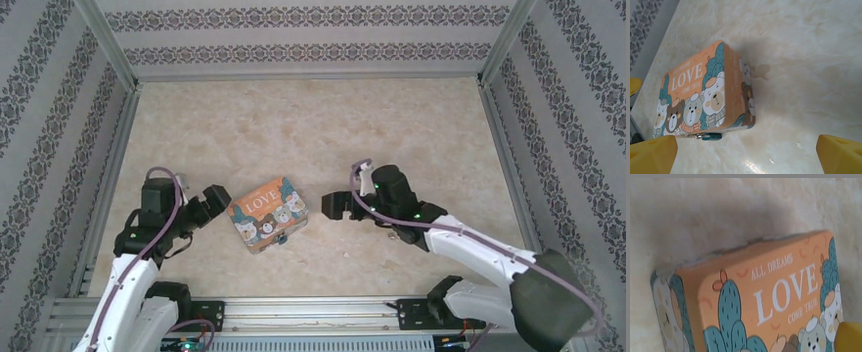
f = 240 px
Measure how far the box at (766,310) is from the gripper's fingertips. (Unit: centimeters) about 9.4cm
